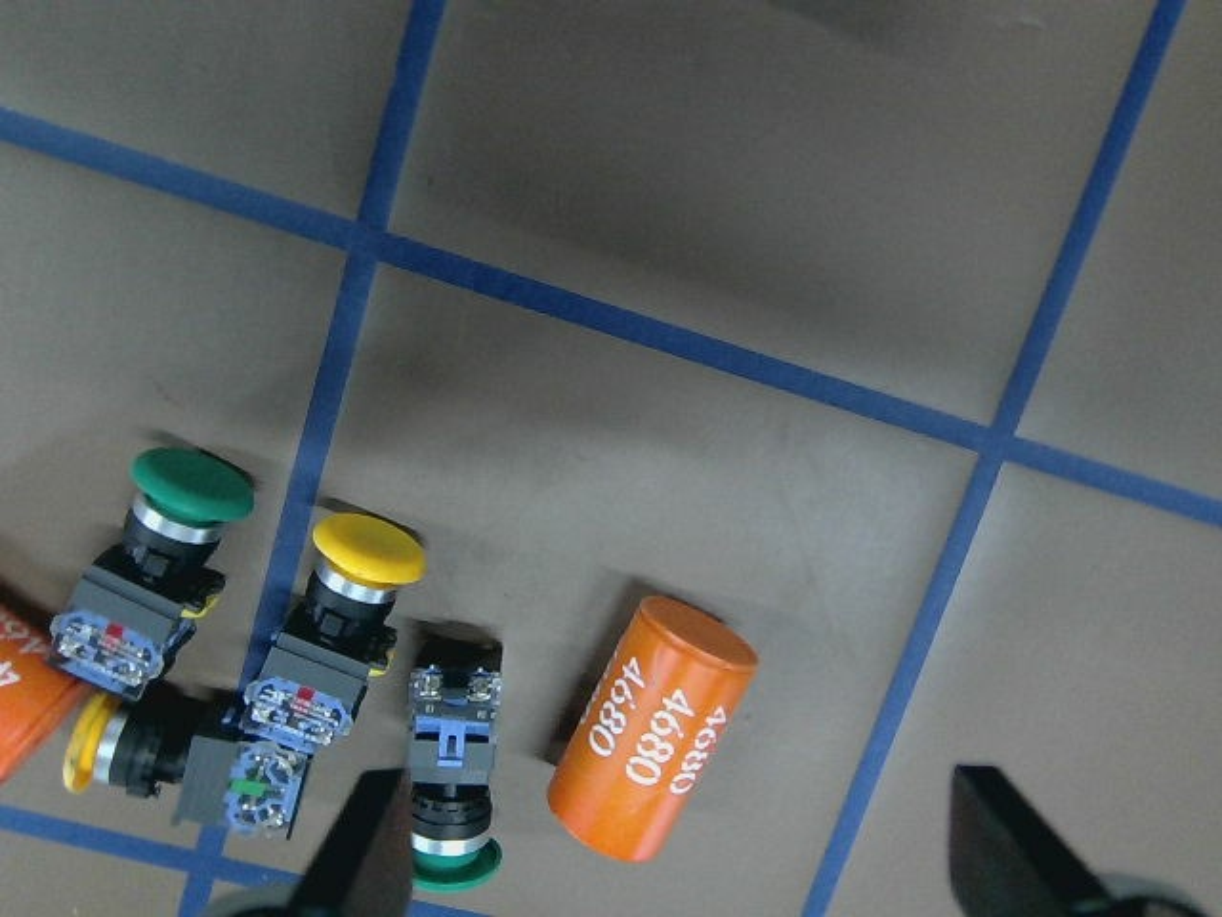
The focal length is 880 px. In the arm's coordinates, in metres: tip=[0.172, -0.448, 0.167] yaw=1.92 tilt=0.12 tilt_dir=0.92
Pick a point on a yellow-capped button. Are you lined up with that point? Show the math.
Yellow-capped button: pixel (371, 553)
Where the gripper would land: (619, 525)
Error right in the image ≈ -0.083 m
Error up in the image ≈ 0.003 m
Image right, in the arm's axes = (cos(yaw), sin(yaw)) = (cos(1.92), sin(1.92)) = (-0.342, 0.940)
Image up, in the arm's axes = (-sin(yaw), cos(yaw)) = (-0.940, -0.342)
Move = error right × image right + error up × image up = -0.083 × (-0.342, 0.940) + 0.003 × (-0.940, -0.342) = (0.026, -0.079) m
Goal = tip + move = (0.172, -0.448) + (0.026, -0.079) = (0.198, -0.527) m
Distance to move = √(0.026² + (-0.079)²) = 0.083 m
Lined up (within 0.02 m)? 0.083 ≥ 0.02, so no
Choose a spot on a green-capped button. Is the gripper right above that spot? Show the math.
Green-capped button: pixel (188, 486)
Where the gripper would land: (619, 525)
Error right in the image ≈ -0.138 m
Error up in the image ≈ 0.027 m
Image right, in the arm's axes = (cos(yaw), sin(yaw)) = (cos(1.92), sin(1.92)) = (-0.342, 0.940)
Image up, in the arm's axes = (-sin(yaw), cos(yaw)) = (-0.940, -0.342)
Move = error right × image right + error up × image up = -0.138 × (-0.342, 0.940) + 0.027 × (-0.940, -0.342) = (0.022, -0.139) m
Goal = tip + move = (0.172, -0.448) + (0.022, -0.139) = (0.194, -0.587) m
Distance to move = √(0.022² + (-0.139)²) = 0.141 m
Lined up (within 0.02 m)? 0.141 ≥ 0.02, so no
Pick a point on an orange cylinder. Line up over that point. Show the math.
Orange cylinder: pixel (680, 669)
Where the gripper would land: (619, 525)
Error right in the image ≈ 0.016 m
Error up in the image ≈ -0.037 m
Image right, in the arm's axes = (cos(yaw), sin(yaw)) = (cos(1.92), sin(1.92)) = (-0.342, 0.940)
Image up, in the arm's axes = (-sin(yaw), cos(yaw)) = (-0.940, -0.342)
Move = error right × image right + error up × image up = 0.016 × (-0.342, 0.940) + (-0.037) × (-0.940, -0.342) = (0.029, 0.028) m
Goal = tip + move = (0.172, -0.448) + (0.029, 0.028) = (0.201, -0.420) m
Distance to move = √(0.029² + 0.028²) = 0.040 m
Lined up before the move (within 0.02 m)? 0.040 ≥ 0.02, so no
